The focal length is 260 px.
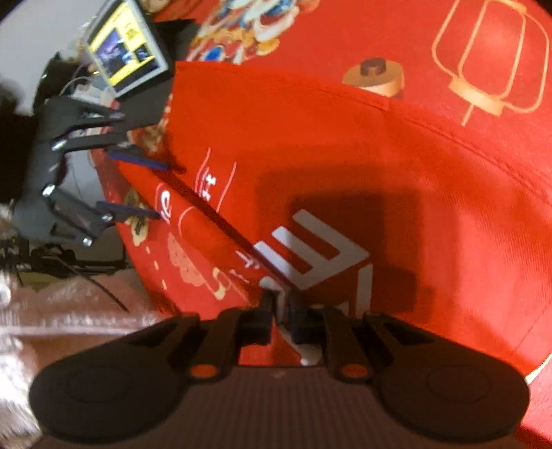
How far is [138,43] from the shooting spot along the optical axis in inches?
9.64

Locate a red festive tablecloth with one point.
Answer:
(483,52)

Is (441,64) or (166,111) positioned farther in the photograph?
(166,111)

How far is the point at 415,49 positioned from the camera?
118 mm

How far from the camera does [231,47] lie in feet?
0.719

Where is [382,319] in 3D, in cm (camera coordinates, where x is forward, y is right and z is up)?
(8.1, 3.6, -2.9)

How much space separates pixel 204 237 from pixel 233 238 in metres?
0.026

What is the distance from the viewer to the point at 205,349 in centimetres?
6.5

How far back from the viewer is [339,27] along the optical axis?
149mm

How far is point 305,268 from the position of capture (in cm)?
15.4

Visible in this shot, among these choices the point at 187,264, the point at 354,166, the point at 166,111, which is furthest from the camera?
the point at 166,111

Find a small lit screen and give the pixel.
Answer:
(127, 52)

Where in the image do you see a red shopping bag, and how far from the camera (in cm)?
(327, 155), 14.6 cm

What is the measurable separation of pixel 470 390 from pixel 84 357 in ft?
0.326

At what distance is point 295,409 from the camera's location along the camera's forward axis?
0.044 metres

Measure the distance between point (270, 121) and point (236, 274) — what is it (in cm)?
11.1

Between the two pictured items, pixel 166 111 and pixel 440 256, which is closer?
pixel 440 256

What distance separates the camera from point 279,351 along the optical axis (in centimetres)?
15.9

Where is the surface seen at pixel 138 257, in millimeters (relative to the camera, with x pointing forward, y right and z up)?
(277, -172, -27)
